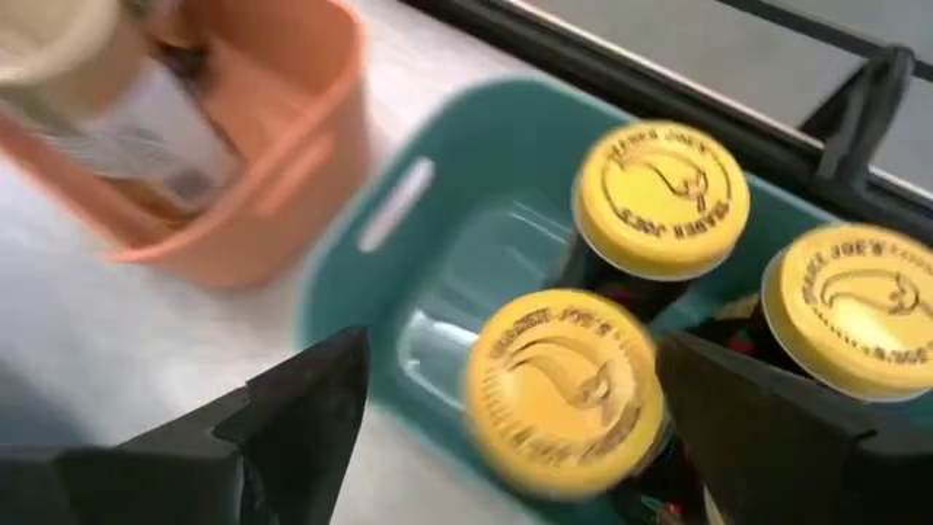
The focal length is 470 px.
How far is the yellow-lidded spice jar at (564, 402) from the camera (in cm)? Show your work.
Real size ≈ 5.1 cm
Edge pixels: (545, 290), (580, 496)
Size in pixels = √((580 − 545)² + (496 − 290)²) = 209 px
Depth = focal length × real size ÷ size in pixels = 470 × 5.1 ÷ 209 = 11.5 cm
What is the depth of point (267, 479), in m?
0.063
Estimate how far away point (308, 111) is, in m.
0.285
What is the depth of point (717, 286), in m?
0.216
